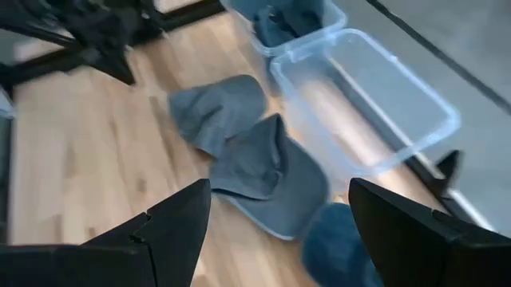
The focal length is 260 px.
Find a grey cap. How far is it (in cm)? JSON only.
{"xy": [217, 108], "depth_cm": 52.1}
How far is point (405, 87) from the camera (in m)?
0.424
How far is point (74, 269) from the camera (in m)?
0.037
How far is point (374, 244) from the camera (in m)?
0.088
